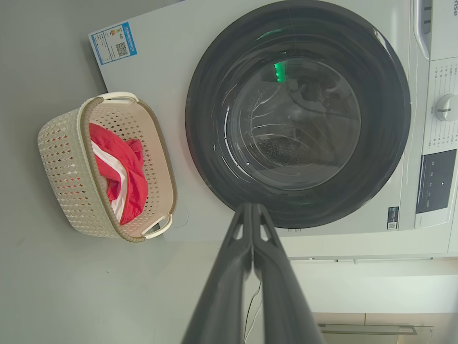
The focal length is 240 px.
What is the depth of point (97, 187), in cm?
37.3
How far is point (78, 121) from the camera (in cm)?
36.0
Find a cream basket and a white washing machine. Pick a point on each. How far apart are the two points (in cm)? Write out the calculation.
Cream basket: pixel (115, 110), depth ≈ 47.7 cm
White washing machine: pixel (303, 92), depth ≈ 49.8 cm
Difference in the image plane ≈ 38.7 cm
Depth difference = 49.8 − 47.7 = 2.1 cm
Distance = √(difference in the image plane² + depth difference²) = √(38.7² + 2.1²) = 38.8 cm
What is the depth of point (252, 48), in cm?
45.4
